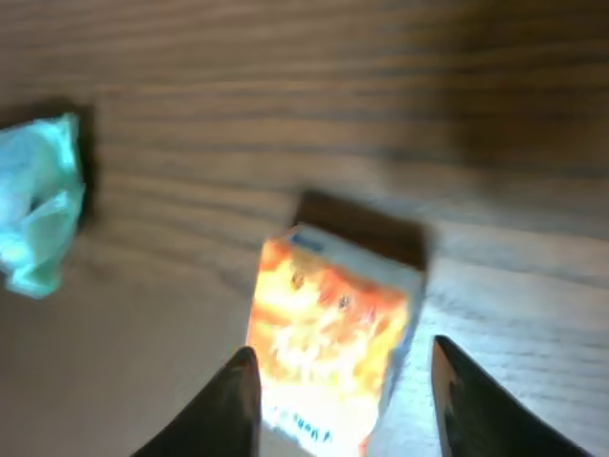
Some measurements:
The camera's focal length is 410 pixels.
Estimate the true distance between point x=108, y=274 and the orange carton at pixel x=331, y=337. 135 millimeters
From this vantage point, how far off is the orange carton at pixel x=331, y=337? 128 millimeters
what depth is point x=409, y=377 at 156 millimeters
